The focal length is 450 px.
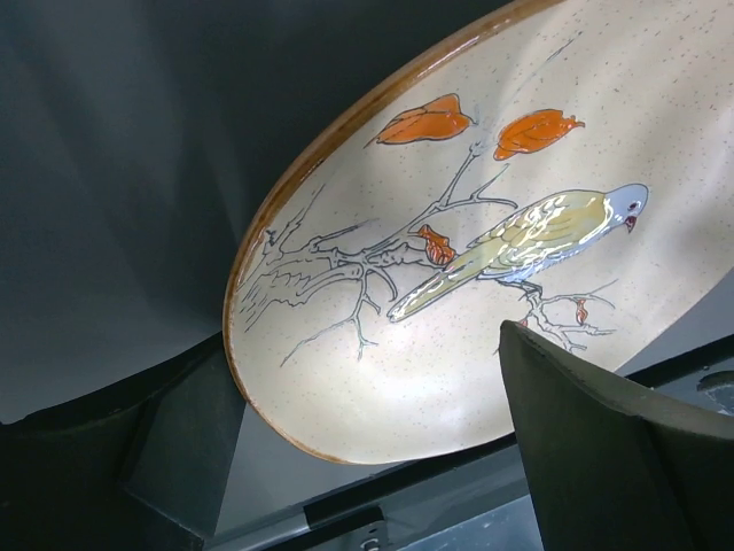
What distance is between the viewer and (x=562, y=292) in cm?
18.5

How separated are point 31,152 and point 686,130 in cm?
17.5

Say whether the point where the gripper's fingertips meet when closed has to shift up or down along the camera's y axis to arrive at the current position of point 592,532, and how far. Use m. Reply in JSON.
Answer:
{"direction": "down", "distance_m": 0.030}

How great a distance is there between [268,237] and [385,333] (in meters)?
0.072

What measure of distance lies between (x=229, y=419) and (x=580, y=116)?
129 millimetres

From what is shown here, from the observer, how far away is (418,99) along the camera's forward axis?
9.3cm

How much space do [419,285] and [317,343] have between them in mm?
39

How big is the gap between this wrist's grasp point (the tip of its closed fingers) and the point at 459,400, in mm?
71

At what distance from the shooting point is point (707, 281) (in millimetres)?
191

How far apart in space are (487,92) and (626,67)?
0.041 meters

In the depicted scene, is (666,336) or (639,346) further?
(666,336)

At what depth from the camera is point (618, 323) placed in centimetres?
20.7

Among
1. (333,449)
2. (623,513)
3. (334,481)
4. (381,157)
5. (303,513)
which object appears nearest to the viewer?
(623,513)

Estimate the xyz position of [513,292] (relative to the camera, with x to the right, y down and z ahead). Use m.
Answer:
(0.054, 0.006, 0.173)

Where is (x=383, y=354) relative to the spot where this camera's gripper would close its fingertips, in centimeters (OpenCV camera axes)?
(0.3, 1.0, 1.6)

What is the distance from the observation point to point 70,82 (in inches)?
3.42

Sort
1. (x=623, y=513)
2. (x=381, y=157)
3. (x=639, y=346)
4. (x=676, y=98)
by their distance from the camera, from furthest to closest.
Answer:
(x=639, y=346) > (x=676, y=98) > (x=381, y=157) > (x=623, y=513)

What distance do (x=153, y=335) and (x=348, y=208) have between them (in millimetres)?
76

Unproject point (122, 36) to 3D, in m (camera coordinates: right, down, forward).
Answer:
(-0.048, -0.046, 0.085)

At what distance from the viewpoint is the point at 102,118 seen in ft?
0.305

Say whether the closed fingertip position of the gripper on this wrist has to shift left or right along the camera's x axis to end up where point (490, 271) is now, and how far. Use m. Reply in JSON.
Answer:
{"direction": "right", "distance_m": 0.041}

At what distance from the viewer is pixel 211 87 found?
0.096 meters

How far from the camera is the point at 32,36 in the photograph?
0.080 meters

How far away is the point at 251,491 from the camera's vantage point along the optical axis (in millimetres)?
232

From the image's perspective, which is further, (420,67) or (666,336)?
(666,336)

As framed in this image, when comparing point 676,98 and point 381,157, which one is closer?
point 381,157

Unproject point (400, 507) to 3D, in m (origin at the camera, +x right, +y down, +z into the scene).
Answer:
(0.020, 0.168, 0.323)
